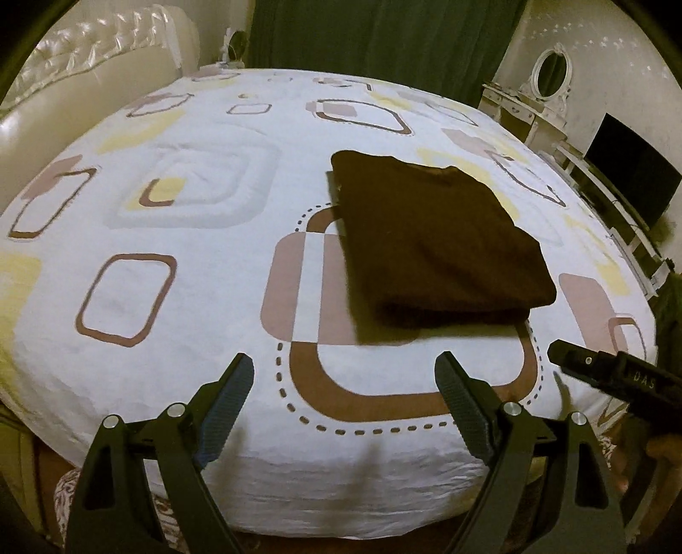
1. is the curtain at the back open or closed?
closed
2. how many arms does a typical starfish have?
five
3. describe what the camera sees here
A wide-angle view of a bedroom shows a folded dark brown cloth on a bed with a patterned white cover, with black gripper fingers in the foreground.
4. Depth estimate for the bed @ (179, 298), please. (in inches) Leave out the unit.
7.6
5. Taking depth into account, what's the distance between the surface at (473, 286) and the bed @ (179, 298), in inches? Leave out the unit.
10.1
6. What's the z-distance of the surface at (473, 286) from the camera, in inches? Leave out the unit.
8.3
